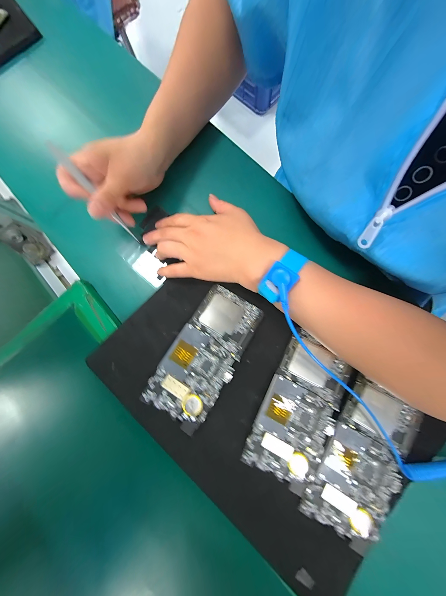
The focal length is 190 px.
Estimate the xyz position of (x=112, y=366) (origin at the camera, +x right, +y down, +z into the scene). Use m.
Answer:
(-0.126, 0.078, 0.219)

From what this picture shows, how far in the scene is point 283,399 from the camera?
0.210 m

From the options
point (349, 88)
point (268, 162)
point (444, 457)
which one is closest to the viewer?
point (349, 88)

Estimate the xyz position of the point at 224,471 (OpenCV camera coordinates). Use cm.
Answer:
(0.1, 17.7, 19.6)

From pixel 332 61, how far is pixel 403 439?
348 millimetres

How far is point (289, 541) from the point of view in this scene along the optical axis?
20.3 cm

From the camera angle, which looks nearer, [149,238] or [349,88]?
[349,88]

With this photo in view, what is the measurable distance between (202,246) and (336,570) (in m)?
0.344

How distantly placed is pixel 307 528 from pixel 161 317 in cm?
28.8

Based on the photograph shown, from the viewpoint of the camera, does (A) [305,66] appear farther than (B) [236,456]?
No

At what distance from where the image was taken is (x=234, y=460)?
0.200 m

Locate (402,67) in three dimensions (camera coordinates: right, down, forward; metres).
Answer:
(0.121, -0.156, 0.130)

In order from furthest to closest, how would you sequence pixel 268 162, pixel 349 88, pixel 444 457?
1. pixel 268 162
2. pixel 444 457
3. pixel 349 88

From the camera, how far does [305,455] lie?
20.0 cm

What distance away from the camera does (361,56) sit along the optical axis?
13.9 cm

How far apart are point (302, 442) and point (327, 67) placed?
1.104ft

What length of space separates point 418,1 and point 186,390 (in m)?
0.332

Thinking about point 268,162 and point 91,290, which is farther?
point 268,162

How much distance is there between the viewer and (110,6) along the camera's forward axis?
0.635 m

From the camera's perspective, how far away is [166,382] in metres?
0.214

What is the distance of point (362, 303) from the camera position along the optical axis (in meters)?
0.176

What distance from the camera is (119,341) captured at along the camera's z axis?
0.230m

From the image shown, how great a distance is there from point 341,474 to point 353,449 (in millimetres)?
28
